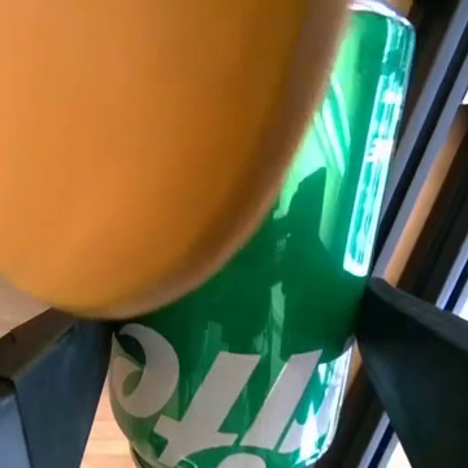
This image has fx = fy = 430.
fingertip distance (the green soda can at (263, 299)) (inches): 1.1
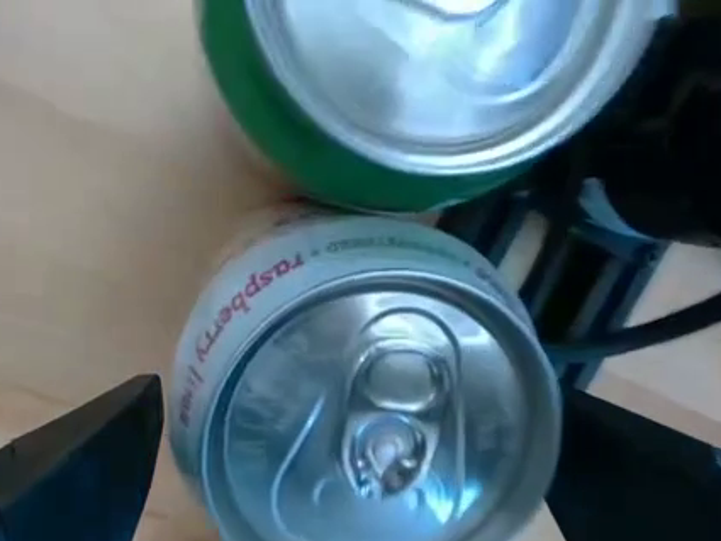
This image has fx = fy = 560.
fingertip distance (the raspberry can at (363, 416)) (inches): 0.9
